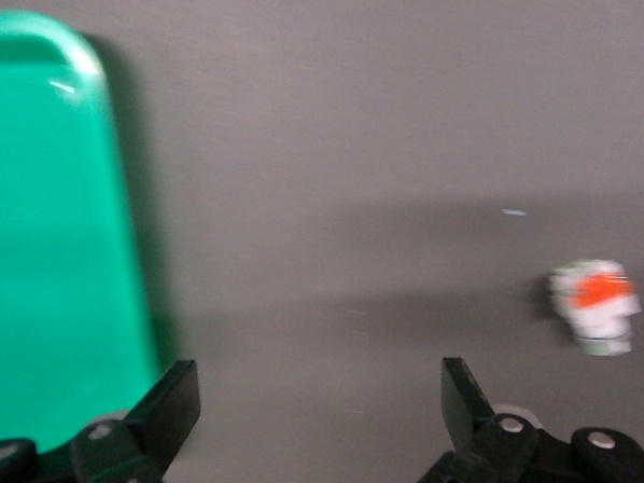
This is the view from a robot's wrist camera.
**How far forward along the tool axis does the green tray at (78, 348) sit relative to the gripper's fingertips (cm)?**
Still 15.3cm.

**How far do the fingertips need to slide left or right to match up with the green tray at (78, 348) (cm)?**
I'd say 19.9cm to the left.

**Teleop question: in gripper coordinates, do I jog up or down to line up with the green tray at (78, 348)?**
The gripper should go down.

